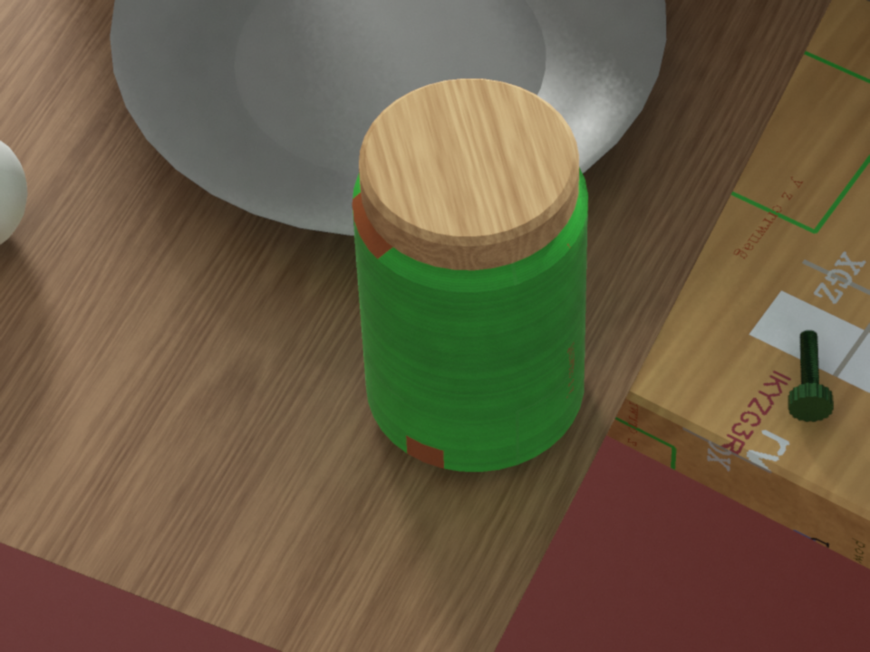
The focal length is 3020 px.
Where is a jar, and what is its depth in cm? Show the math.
Position in the image: (471, 273)
Endpoints: (357, 275), (585, 275)
Size in the image = 585 − 357 = 228 px
True size ≈ 6.9 cm
Depth = focal length × true size ÷ size in the image = 3020 × 6.9 ÷ 228 = 91.4 cm
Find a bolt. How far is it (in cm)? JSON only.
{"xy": [810, 391], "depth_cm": 95.7}
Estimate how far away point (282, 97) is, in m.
1.052
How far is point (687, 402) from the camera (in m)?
0.973
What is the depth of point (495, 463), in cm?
94.8
